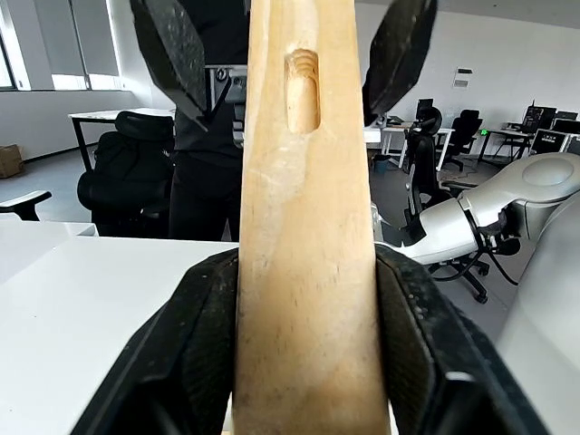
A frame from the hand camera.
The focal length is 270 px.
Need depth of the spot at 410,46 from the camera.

3.3 in

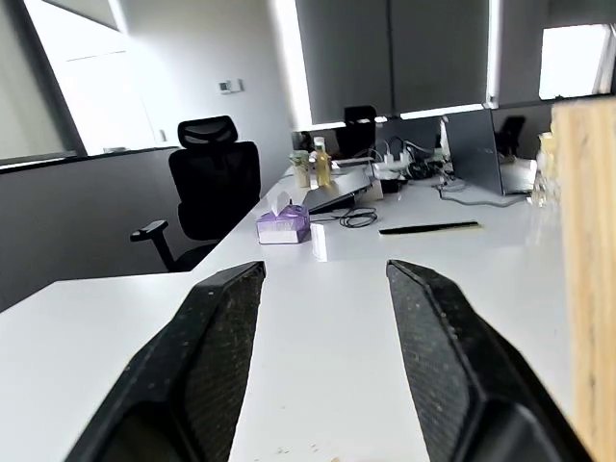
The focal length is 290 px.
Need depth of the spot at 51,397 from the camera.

11.8 in

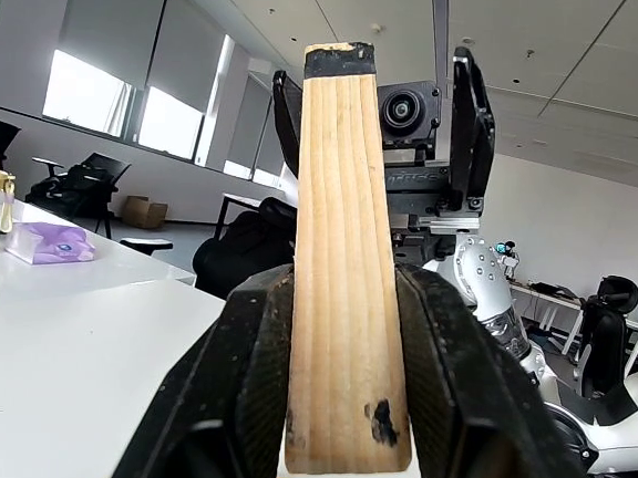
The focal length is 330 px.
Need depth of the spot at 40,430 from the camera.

12.6 in

